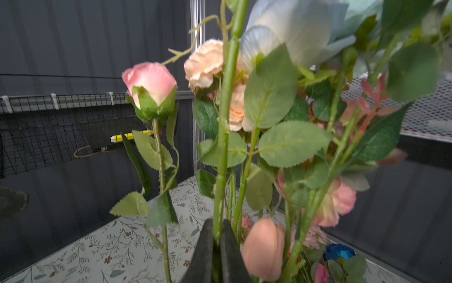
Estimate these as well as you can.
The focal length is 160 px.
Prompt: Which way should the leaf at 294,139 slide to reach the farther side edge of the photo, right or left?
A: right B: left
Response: B: left

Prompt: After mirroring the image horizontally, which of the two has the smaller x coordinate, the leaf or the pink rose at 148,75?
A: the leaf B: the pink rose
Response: A: the leaf

